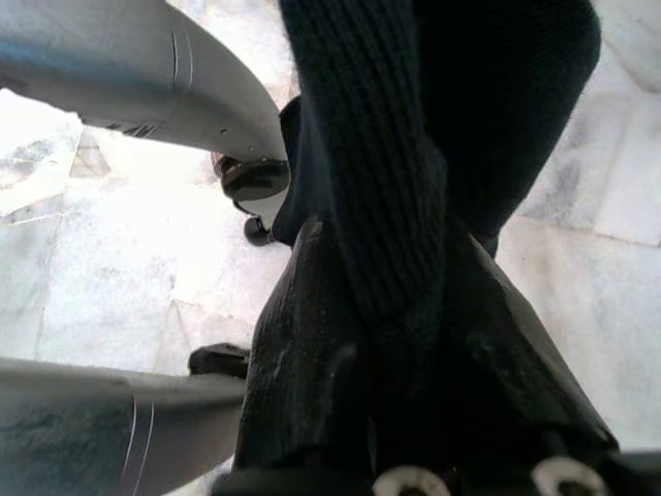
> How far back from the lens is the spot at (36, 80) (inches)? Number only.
9.2
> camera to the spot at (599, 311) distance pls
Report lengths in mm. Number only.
720
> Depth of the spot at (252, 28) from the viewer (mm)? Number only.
920
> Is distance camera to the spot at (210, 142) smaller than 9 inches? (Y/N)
N
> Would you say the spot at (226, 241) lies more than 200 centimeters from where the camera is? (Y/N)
N
